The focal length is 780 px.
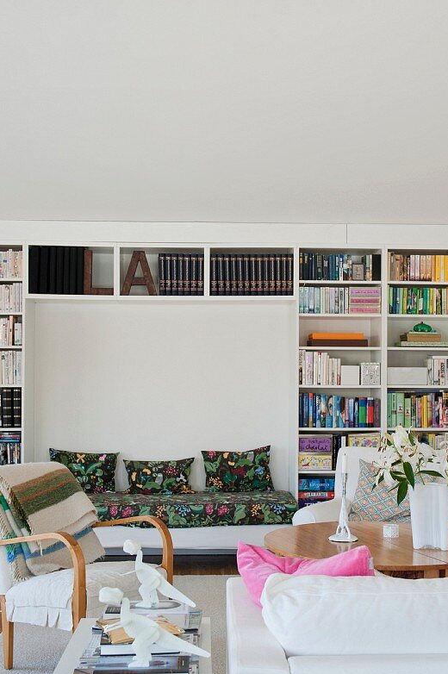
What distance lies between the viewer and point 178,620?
243 cm

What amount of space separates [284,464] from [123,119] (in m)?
3.35

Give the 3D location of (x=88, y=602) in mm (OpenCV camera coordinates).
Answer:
(-602, 1175, 3421)

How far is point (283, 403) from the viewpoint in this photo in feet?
21.1

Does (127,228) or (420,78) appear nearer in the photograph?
(420,78)

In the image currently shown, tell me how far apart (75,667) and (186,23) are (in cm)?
235

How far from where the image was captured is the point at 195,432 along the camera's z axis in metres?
6.41

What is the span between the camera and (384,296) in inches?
237

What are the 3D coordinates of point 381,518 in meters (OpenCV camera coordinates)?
(0.97, 1.12, 4.74)

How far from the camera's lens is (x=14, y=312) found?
19.5 feet

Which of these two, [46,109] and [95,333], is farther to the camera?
[95,333]

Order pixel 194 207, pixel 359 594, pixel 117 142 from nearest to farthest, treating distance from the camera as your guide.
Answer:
pixel 359 594
pixel 117 142
pixel 194 207

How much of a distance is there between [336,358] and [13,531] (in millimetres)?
3277

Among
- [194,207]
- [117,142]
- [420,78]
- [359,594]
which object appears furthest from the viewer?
[194,207]

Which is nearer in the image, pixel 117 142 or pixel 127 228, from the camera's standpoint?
pixel 117 142

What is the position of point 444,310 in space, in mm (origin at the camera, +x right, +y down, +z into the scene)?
(1728, -204, 6092)

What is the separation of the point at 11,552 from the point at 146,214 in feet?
9.60

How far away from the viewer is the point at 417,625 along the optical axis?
170cm

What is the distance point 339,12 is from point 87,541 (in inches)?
111

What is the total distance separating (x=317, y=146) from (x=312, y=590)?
3.09 m

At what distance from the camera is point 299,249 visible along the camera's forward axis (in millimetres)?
6062

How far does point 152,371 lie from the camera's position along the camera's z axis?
6411 mm

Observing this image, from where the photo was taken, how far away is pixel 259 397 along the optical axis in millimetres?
6421
